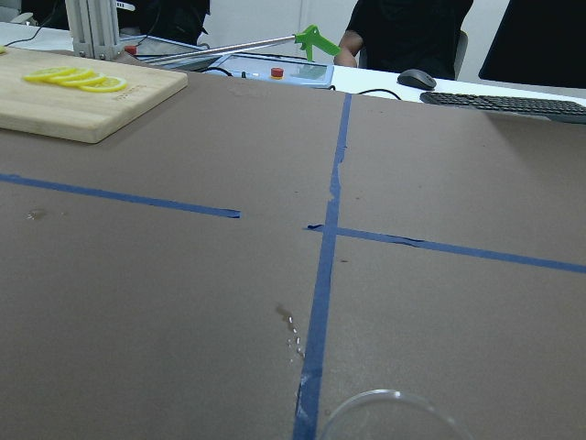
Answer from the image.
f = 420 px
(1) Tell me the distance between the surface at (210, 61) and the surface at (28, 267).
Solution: Roughly 910 millimetres.
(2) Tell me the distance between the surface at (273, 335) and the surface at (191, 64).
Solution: Roughly 939 millimetres.
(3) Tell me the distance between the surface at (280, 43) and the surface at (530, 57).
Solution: Roughly 644 millimetres.
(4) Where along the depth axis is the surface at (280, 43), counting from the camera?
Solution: Roughly 1119 millimetres.
